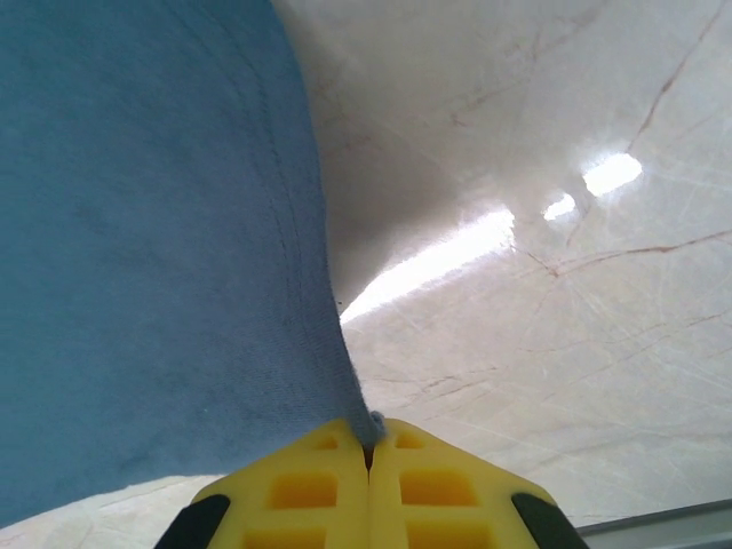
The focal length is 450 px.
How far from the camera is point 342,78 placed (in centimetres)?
10.4

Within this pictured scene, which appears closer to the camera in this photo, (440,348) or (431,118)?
(431,118)

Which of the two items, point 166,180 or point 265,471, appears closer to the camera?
point 265,471

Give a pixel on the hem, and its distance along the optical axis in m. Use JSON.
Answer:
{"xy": [364, 426], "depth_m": 0.085}

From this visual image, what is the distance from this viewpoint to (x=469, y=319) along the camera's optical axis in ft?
0.45

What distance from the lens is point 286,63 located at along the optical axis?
0.10 meters

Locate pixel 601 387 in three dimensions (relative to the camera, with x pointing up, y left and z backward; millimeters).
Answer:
(-36, -77, -143)

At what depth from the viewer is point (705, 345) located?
0.13m

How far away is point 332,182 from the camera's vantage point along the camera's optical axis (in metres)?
0.12

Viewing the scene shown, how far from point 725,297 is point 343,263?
0.345 feet

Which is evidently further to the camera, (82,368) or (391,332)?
(82,368)

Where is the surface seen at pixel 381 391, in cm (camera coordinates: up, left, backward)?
(-4.0, -0.7, -15.6)

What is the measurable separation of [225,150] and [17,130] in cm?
6.0

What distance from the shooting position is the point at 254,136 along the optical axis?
116 millimetres

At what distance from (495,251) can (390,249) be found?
0.094 feet

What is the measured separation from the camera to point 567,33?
94mm

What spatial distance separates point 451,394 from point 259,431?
76 mm

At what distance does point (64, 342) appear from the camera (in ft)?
0.54
